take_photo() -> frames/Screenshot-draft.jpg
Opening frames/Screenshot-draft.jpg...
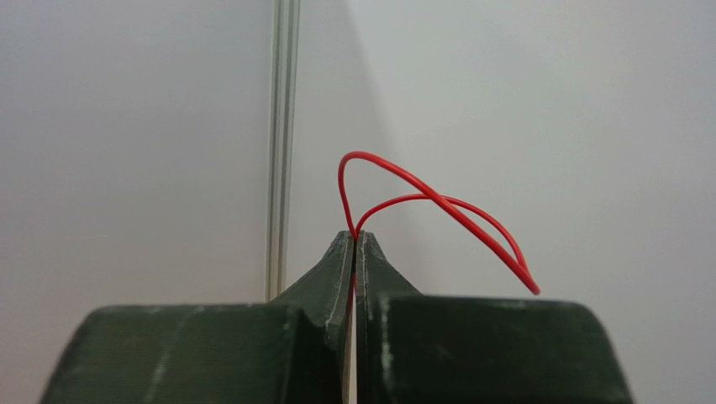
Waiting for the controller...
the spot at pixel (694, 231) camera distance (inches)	12
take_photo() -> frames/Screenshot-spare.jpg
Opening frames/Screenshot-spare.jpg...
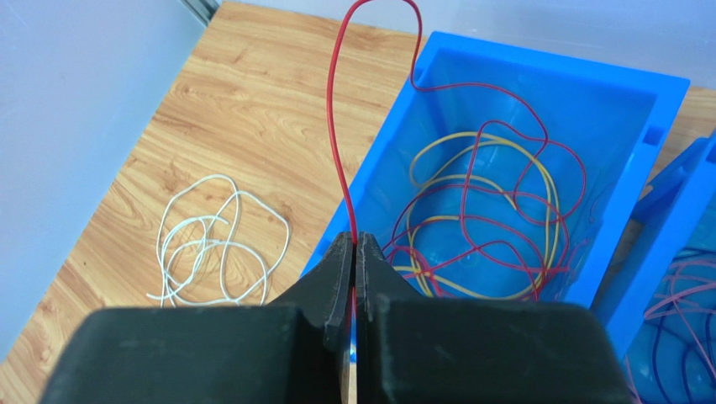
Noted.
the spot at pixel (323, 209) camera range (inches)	15
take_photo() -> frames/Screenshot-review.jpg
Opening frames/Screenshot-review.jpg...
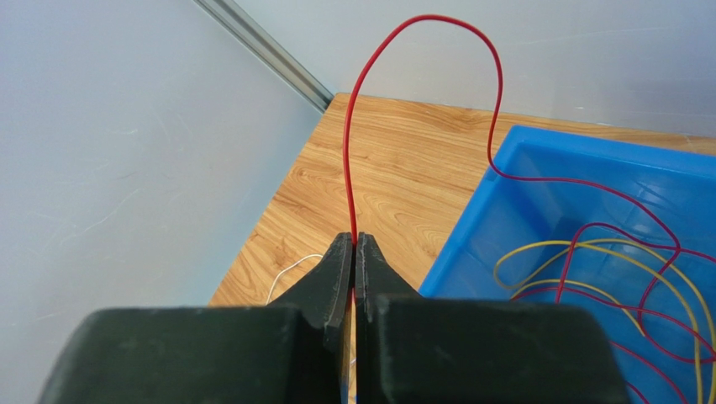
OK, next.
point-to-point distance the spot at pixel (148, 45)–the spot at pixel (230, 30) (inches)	5
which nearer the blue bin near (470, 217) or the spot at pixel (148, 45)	blue bin near (470, 217)
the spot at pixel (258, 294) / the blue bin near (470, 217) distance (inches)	15
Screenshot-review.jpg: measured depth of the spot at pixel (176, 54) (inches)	20
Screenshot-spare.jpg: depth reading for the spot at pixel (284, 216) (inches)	15
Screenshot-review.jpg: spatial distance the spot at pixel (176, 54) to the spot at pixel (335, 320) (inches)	22
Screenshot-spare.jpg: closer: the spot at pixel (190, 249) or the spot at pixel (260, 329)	spot at pixel (260, 329)
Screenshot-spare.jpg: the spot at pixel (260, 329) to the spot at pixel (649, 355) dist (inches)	12
